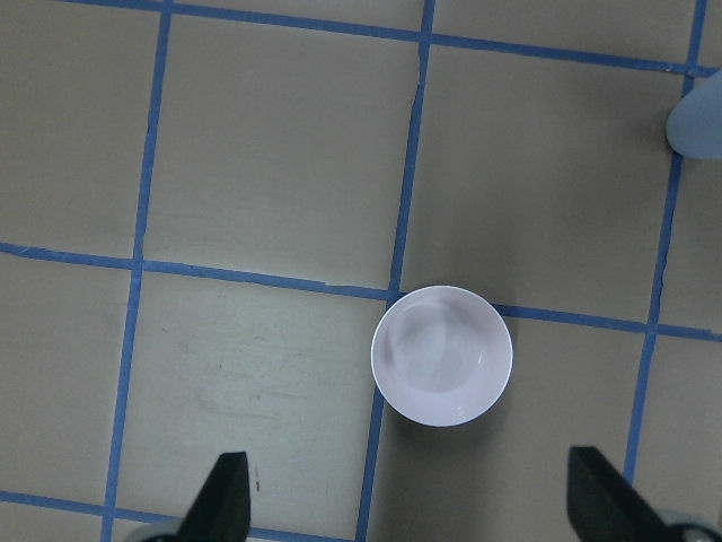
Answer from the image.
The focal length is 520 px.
The distance between the lens and the spot at (100, 272) is 19 in.
The range from the camera to the spot at (210, 403) is 19 in.
The distance separating the spot at (512, 471) and the spot at (256, 436) is roughly 10 in.
In camera coordinates, the spot at (323, 466) has a depth of 19 in.
The camera is separated from the spot at (512, 471) by 19 in.
The distance from the camera to the spot at (452, 102) is 19 in.
Looking through the camera, the spot at (256, 436) is about 19 in away.
